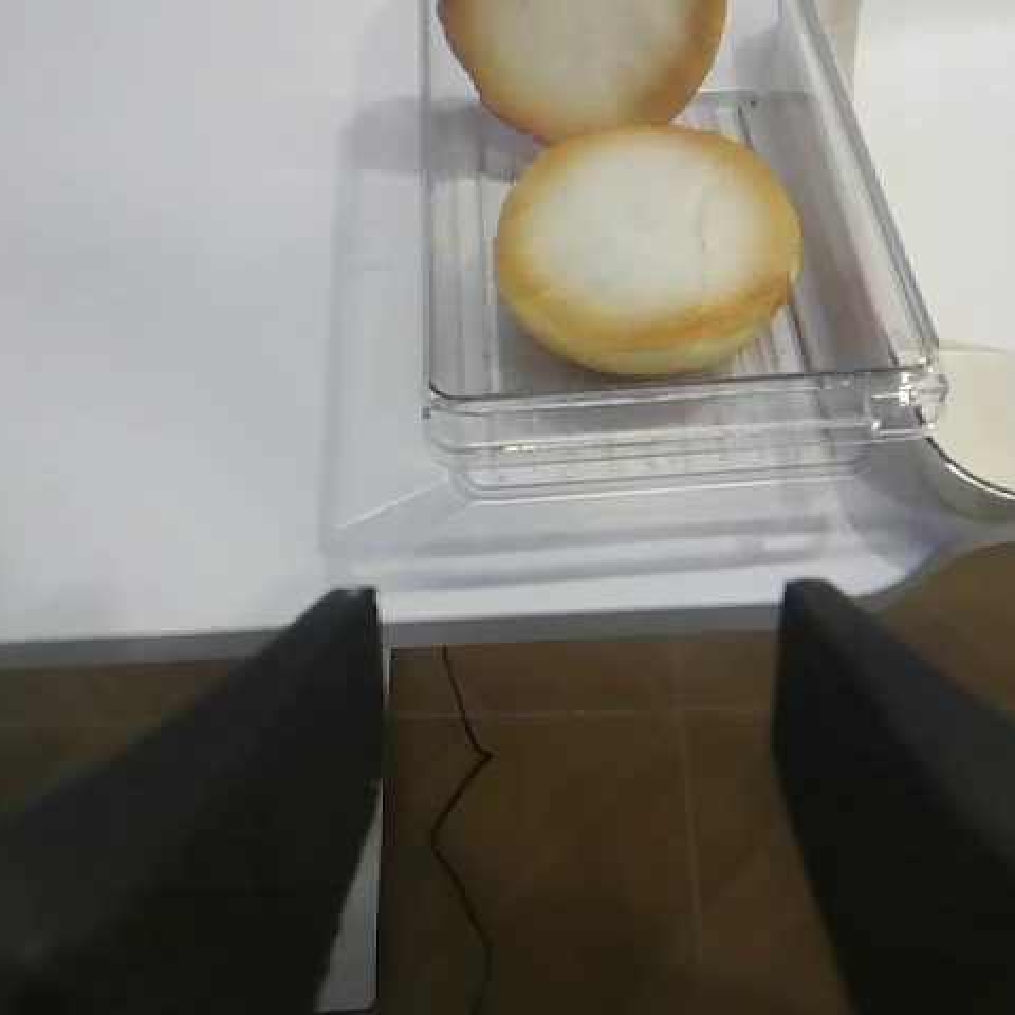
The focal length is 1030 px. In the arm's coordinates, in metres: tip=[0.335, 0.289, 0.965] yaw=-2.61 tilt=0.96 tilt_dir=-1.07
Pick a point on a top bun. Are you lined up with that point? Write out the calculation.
Top bun: at (563, 68)
Where the gripper would land if it went straight down: (540, 920)
Offset right in the picture: about 0.005 m
Offset up in the picture: about 0.266 m
Picture right, in the arm's axes = (cos(yaw), sin(yaw)) = (cos(-2.61), sin(-2.61)) = (-0.862, -0.507)
Picture up, in the arm's axes = (-sin(yaw), cos(yaw)) = (0.507, -0.862)
Move = offset right * picture right + offset up * picture up = 0.005 * (-0.862, -0.507) + 0.266 * (0.507, -0.862) = (0.131, -0.232) m
Target = tip + move = (0.335, 0.289) + (0.131, -0.232) = (0.466, 0.057) m
Length of the move = sqrt(0.131^2 + (-0.232)^2) = 0.266 m
Lined up (within 0.02 m)? 0.266 >= 0.02, so no
